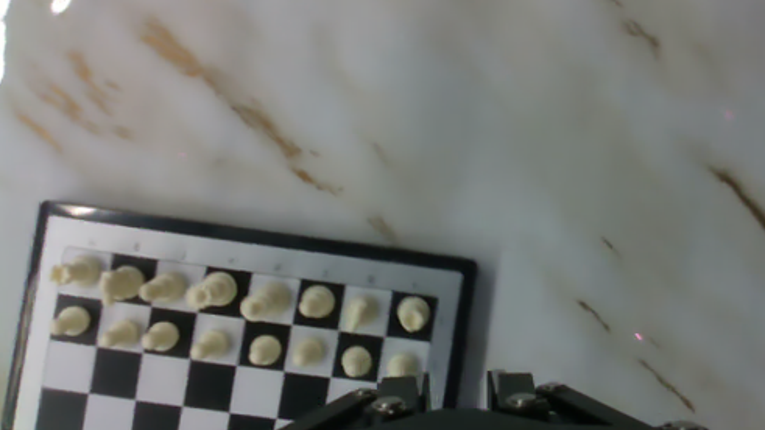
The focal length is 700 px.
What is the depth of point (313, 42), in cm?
35.5
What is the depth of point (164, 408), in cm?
33.6
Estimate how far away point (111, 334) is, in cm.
32.7
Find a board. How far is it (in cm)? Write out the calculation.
Location: (116, 408)
Endpoints: (18, 337), (454, 397)
Size in pixels = sqrt((454 - 18)^2 + (397 - 337)^2) = 440 px
Physical size: about 20.9 cm
Depth = focal length * physical size / size in pixels = 700 * 20.9 / 440 = 33.2 cm
